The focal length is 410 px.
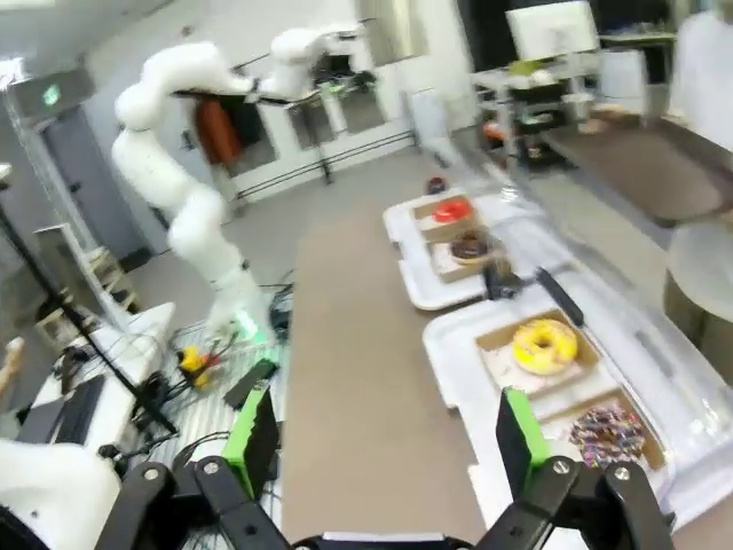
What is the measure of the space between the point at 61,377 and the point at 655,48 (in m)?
5.424

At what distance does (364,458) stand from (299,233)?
2797 mm

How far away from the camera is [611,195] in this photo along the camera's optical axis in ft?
8.010

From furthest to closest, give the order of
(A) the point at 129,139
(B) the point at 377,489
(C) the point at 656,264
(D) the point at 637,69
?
(D) the point at 637,69 → (C) the point at 656,264 → (A) the point at 129,139 → (B) the point at 377,489

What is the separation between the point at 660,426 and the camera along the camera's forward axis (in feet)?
0.867

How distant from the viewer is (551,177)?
291.7 cm

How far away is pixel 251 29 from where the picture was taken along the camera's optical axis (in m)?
3.340

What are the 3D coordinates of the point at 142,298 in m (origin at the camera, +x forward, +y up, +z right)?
(3.276, -0.123, -1.969)

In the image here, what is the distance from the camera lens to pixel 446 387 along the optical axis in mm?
554

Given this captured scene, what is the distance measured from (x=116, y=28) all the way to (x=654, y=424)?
15.535ft

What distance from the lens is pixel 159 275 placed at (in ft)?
11.671

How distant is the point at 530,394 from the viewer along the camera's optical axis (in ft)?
1.627

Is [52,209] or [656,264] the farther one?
[52,209]

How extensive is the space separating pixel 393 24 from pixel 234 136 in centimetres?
191.6

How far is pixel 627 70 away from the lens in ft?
7.676

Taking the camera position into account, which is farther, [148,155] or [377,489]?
[148,155]

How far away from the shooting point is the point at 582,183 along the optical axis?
2679 millimetres

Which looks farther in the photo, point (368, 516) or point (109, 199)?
point (109, 199)

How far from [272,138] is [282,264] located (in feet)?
5.844

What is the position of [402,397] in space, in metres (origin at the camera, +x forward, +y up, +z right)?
(0.600, -0.167, 0.052)

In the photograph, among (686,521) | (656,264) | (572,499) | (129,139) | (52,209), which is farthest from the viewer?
(52,209)

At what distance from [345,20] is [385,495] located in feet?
13.295

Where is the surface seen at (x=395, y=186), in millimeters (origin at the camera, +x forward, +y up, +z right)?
(3348, 806, 230)
